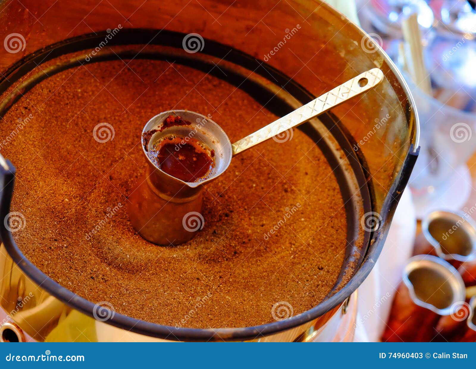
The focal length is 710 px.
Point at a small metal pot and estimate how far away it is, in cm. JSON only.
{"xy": [424, 299], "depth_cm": 72.6}
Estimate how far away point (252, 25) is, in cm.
57.2
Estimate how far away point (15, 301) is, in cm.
43.6
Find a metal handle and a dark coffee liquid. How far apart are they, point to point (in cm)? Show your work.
Metal handle: pixel (313, 109), depth ≈ 49.3 cm
Dark coffee liquid: pixel (183, 158), depth ≈ 51.7 cm
Gap in the image plane ≈ 9.8 cm
Depth gap = 51.7 − 49.3 = 2.4 cm
Total distance = √(gap in the image plane² + depth gap²) = √(9.8² + 2.4²) = 10.1 cm
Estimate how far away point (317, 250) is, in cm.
53.0
